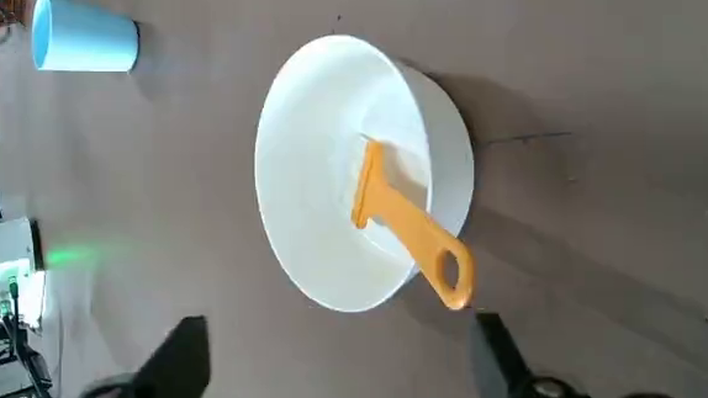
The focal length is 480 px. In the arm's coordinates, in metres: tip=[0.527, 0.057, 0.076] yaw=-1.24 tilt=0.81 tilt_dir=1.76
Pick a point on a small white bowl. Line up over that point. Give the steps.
Small white bowl: at (310, 150)
Where the gripper would land: (478, 274)
Error right in the picture ≈ -0.087 m
Error up in the picture ≈ 0.054 m
Picture right, in the arm's axes = (cos(yaw), sin(yaw)) = (cos(-1.24), sin(-1.24)) = (0.325, -0.946)
Picture up, in the arm's axes = (-sin(yaw), cos(yaw)) = (0.946, 0.325)
Move = error right × picture right + error up × picture up = -0.087 × (0.325, -0.946) + 0.054 × (0.946, 0.325) = (0.023, 0.100) m
Goal = tip + move = (0.527, 0.057) + (0.023, 0.100) = (0.550, 0.157) m
Length of the move = √(0.023² + 0.100²) = 0.103 m
Lined up already (within 0.02 m)? 0.103 ≥ 0.02, so no
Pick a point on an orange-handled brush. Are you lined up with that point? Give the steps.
Orange-handled brush: at (403, 221)
Where the gripper would land: (478, 274)
Error right in the picture ≈ -0.002 m
Error up in the picture ≈ 0.029 m
Picture right, in the arm's axes = (cos(yaw), sin(yaw)) = (cos(-1.24), sin(-1.24)) = (0.325, -0.946)
Picture up, in the arm's axes = (-sin(yaw), cos(yaw)) = (0.946, 0.325)
Move = error right × picture right + error up × picture up = -0.002 × (0.325, -0.946) + 0.029 × (0.946, 0.325) = (0.027, 0.011) m
Goal = tip + move = (0.527, 0.057) + (0.027, 0.011) = (0.554, 0.068) m
Length of the move = √(0.027² + 0.011²) = 0.029 m
Lined up (within 0.02 m)? 0.029 ≥ 0.02, so no
